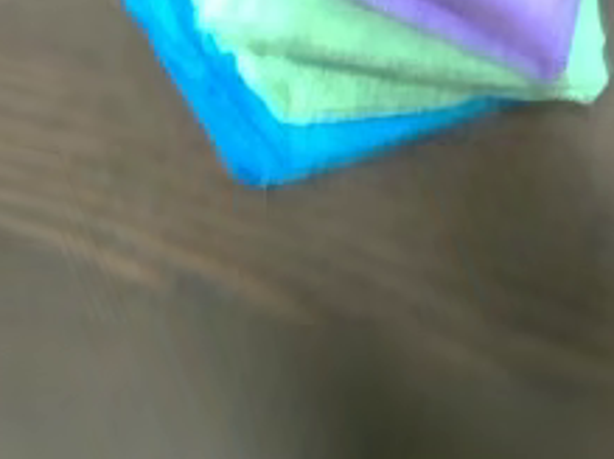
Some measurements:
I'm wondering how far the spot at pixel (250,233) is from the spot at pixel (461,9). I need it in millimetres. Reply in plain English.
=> I get 118 mm.
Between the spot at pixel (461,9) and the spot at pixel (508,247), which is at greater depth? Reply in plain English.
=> The spot at pixel (508,247) is more distant.
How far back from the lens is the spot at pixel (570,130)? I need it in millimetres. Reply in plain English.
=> Depth: 393 mm.
